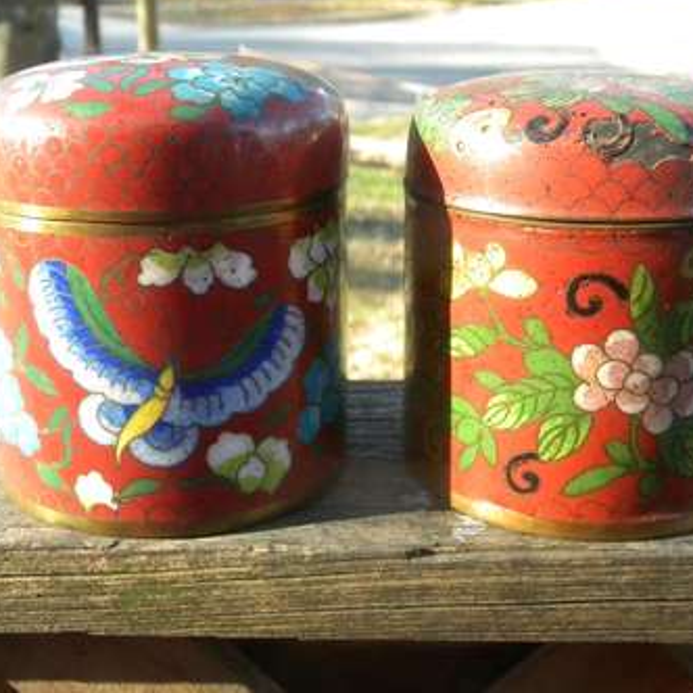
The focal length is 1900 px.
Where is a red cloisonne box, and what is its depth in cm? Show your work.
Pixel: (163, 289)
Edge pixels: (155, 55), (172, 535)
Size in pixels = √((172 − 155)² + (535 − 55)²) = 480 px
Actual size ≈ 9.6 cm
Distance = focal length × actual size / size in pixels = 1900 × 9.6 / 480 = 38.0 cm
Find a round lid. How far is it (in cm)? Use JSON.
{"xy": [591, 151], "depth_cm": 36.9}
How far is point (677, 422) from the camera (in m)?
0.382
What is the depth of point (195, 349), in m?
0.377
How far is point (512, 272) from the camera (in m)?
0.378
